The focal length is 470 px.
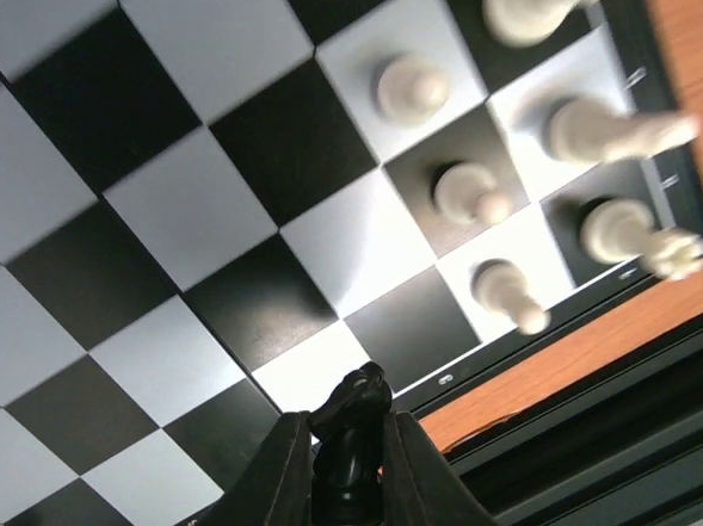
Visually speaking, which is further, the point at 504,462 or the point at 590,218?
the point at 504,462

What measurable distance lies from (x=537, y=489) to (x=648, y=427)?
51 millimetres

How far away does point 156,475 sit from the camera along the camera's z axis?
5.71 inches

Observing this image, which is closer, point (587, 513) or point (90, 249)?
point (90, 249)

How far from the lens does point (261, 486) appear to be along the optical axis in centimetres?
6.2

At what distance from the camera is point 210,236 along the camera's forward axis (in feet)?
0.403

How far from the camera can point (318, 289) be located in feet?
0.431

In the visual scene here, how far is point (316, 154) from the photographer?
0.392 feet

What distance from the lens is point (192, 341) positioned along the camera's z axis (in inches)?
5.20

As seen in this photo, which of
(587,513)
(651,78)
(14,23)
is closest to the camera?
(14,23)

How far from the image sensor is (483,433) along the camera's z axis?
19.2 centimetres

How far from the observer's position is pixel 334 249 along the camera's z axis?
0.128 metres

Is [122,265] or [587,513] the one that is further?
[587,513]

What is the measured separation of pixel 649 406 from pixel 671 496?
0.043 metres

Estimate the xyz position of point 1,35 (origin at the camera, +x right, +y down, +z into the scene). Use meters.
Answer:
(-0.078, -0.051, 0.103)

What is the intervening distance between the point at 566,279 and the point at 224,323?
0.333ft

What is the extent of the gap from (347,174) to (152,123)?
0.049 meters

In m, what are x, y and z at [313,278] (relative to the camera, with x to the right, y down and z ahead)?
(-0.011, 0.004, 0.130)

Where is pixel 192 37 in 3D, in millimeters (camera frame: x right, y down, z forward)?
(-37, -52, 108)

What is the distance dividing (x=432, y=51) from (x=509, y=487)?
0.571ft

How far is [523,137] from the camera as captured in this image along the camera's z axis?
0.125m

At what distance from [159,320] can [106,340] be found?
0.016 metres

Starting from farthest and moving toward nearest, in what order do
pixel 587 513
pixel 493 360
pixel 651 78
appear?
pixel 587 513 > pixel 493 360 > pixel 651 78
